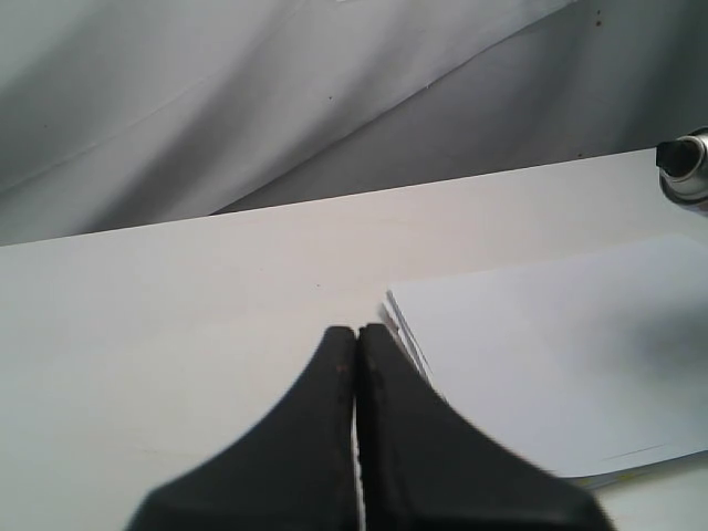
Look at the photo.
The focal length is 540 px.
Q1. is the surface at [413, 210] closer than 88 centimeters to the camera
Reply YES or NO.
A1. YES

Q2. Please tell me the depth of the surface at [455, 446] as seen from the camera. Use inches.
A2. 2.8 inches

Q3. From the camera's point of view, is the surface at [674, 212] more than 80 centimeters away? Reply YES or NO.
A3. NO

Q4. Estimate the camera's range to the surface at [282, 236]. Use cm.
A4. 62.7 centimeters

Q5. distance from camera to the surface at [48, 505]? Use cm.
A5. 33.2 centimeters

